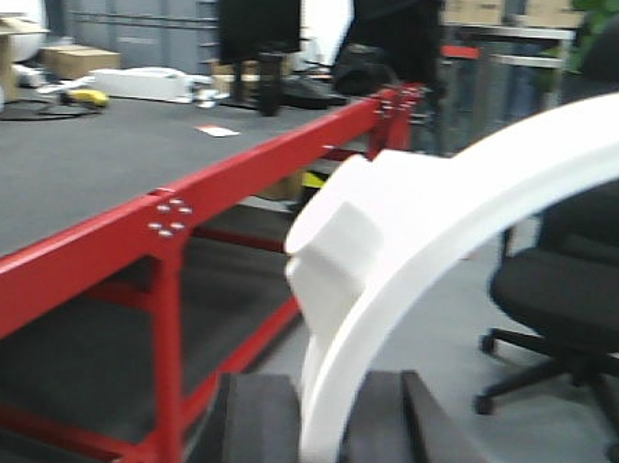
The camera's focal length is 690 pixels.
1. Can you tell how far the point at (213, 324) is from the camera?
2415 millimeters
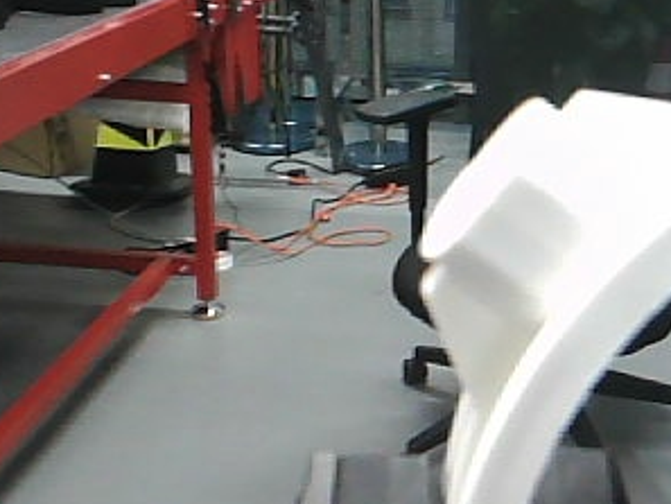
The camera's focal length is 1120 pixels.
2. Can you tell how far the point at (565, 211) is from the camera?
90 millimeters
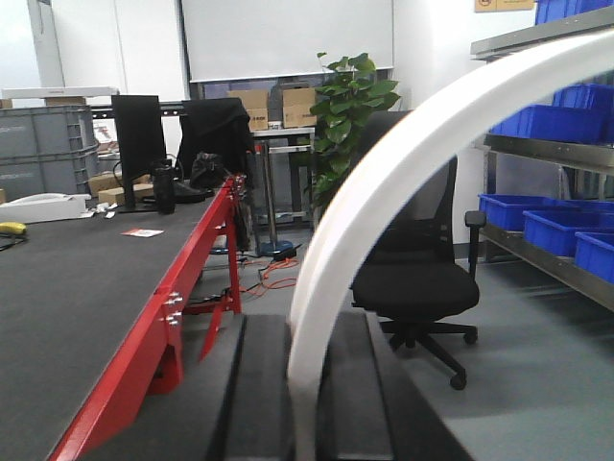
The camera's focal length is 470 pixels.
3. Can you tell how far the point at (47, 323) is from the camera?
946 millimeters
